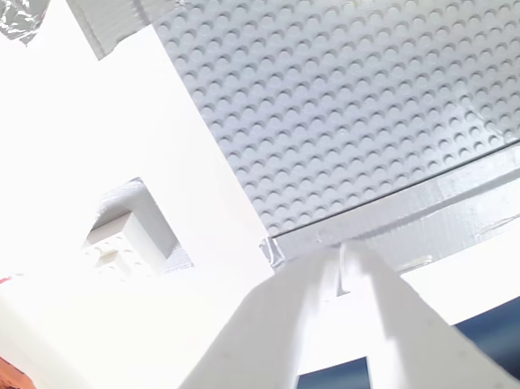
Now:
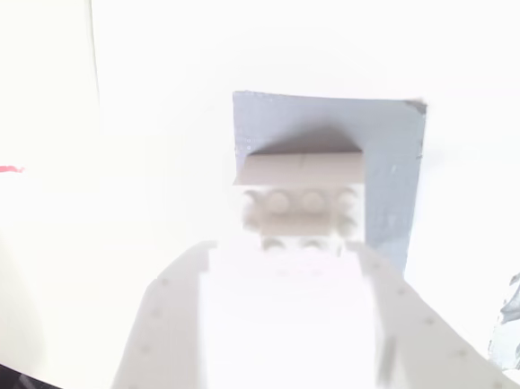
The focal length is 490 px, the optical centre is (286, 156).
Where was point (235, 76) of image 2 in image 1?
[48, 188]
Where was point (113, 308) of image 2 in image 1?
[74, 324]
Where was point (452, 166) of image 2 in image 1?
[155, 188]
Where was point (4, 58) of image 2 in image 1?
out of view
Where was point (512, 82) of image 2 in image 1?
[156, 131]
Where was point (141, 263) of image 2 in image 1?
[69, 292]
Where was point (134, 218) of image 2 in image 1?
[52, 270]
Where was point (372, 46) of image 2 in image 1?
[86, 150]
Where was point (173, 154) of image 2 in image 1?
[48, 233]
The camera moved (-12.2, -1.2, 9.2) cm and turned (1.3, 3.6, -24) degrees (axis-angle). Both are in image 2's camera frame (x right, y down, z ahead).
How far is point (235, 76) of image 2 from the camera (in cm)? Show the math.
Same point in image 1: (48, 188)
Lens distortion: too large to triangulate
Depth: about 12.7 cm
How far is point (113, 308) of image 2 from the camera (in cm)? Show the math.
Same point in image 1: (74, 324)
Lens distortion: too large to triangulate
Depth: about 16.7 cm
